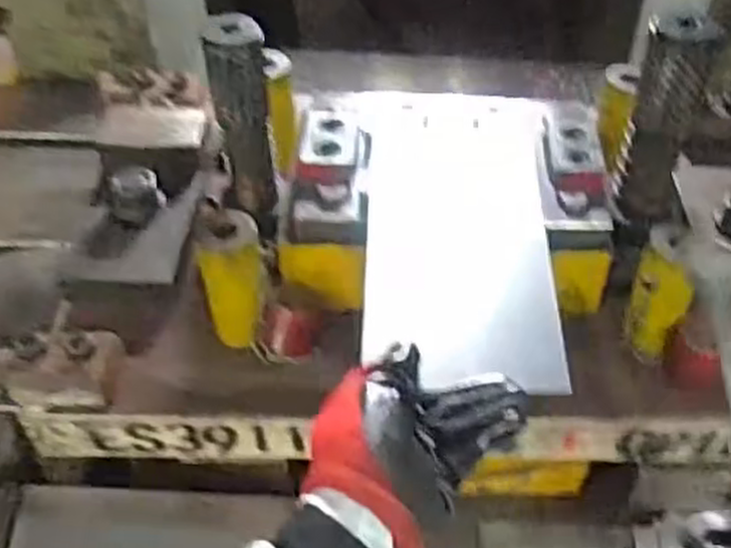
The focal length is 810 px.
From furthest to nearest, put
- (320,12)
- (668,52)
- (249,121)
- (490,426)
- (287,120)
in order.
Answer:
(320,12) > (287,120) > (249,121) > (668,52) > (490,426)

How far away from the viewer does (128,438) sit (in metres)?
0.57

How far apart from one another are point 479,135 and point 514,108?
0.05 m

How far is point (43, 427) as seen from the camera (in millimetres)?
571

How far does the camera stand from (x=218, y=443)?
574mm

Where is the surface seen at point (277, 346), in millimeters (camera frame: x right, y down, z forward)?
(-58, 51, 566)

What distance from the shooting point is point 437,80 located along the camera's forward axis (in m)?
1.51

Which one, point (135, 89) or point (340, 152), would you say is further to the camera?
point (135, 89)

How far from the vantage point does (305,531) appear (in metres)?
0.35

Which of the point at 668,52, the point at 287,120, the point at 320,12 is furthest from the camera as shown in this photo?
the point at 320,12

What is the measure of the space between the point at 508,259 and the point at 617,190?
5.74 inches

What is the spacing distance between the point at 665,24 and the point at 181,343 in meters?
0.40

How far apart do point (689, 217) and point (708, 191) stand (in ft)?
0.09

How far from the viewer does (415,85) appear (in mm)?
1515

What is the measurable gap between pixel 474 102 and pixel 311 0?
6.269 feet

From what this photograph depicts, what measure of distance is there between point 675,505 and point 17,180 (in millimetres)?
911

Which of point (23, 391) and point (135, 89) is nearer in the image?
point (23, 391)

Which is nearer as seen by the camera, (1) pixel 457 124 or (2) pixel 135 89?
(1) pixel 457 124

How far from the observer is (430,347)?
0.48 m

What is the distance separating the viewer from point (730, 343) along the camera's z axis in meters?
0.39

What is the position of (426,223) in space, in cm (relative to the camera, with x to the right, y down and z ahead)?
(4.4, -3.5, 56.0)

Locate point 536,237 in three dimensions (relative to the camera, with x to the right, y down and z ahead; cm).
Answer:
(11.9, -2.5, 54.7)

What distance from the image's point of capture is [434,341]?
1.596 ft
